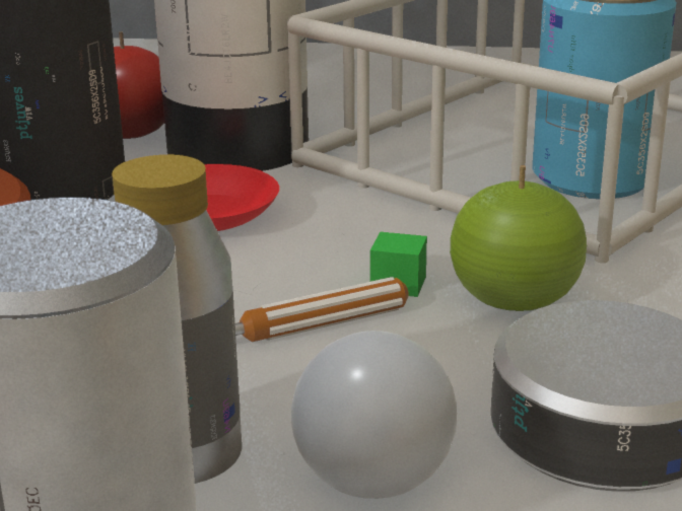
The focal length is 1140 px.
**Question:** Depth difference? the block seen at (400, 260) vs. the ball seen at (373, 415). Measure in centimetres. No need to be exact.
**Answer:** 16

**Question:** Range to the can seen at (608, 394)? Measure in centimetres. No need to be exact.
**Answer:** 39

**Question:** Judge whether the screwdriver seen at (323, 309) lies more than 80 cm away from the camera. (Y/N)
**Answer:** N

**Question:** Tell me the distance from the viewpoint to the spot at (389, 438). Measure in centimetres. No need to be exact.
**Answer:** 36

**Question:** Let me check the distance from the can seen at (608, 394) to the block seen at (400, 260). Measure in centimetres. No need to be exact.
**Answer:** 16

**Question:** How far from the ball seen at (373, 415) is the screwdriver seen at (323, 309)? Measure in centimetres. No need to be exact.
**Answer:** 14

**Question:** Compute the depth of the spot at (469, 386) in camera coordinates. Measure in centimetres. No need to be exact.
**Answer:** 46

**Question:** Figure out whether the spot at (623, 419) or the spot at (498, 66) is nearer the camera.
**Answer:** spot at (623, 419)

